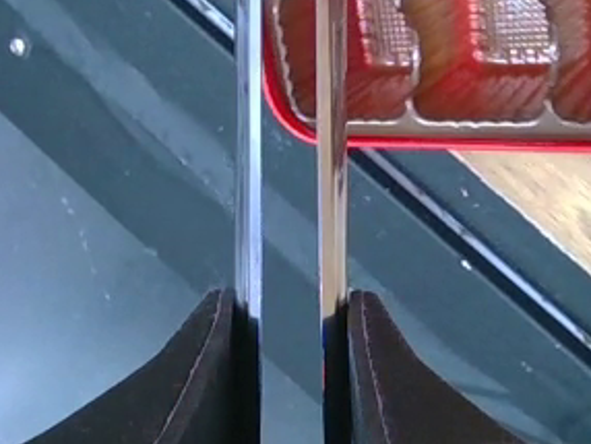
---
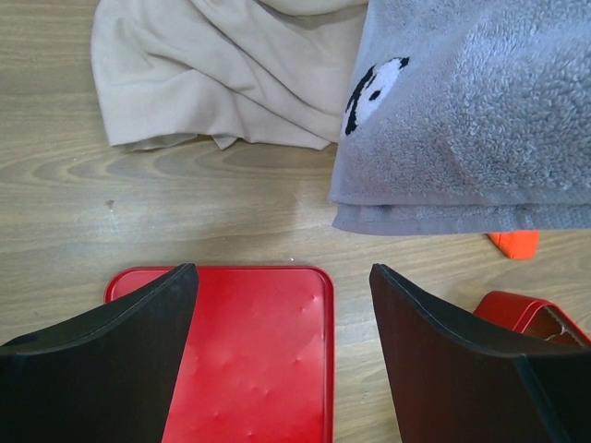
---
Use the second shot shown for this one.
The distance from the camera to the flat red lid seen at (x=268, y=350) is twelve inches.
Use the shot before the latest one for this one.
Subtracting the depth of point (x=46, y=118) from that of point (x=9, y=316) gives four inches.
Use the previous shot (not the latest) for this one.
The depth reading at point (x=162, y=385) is four inches.
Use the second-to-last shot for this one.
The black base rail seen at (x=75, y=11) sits fifteen inches from the camera.
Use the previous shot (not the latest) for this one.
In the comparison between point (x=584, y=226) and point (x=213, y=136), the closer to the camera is point (x=584, y=226).
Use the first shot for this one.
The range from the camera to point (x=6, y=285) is twenty inches.
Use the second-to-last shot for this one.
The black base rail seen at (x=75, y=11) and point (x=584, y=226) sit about ten inches from each other.
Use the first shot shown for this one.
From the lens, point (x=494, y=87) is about ten inches away.
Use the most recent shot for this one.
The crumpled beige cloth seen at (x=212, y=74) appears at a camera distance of eleven inches.
